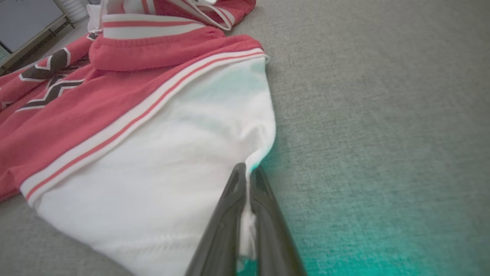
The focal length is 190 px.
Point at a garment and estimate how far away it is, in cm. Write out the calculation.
Position in the image: (136, 114)
Edge pixels: (66, 233), (189, 18)
Size in the image = sqrt((189 - 66)^2 + (233 - 18)^2) = 248 px
Actual size ≈ 15.6 cm
Depth = focal length * actual size / size in the image = 190 * 15.6 / 248 = 12.0 cm
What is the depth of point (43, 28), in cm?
180.7
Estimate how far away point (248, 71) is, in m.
0.115
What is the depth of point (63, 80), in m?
0.153
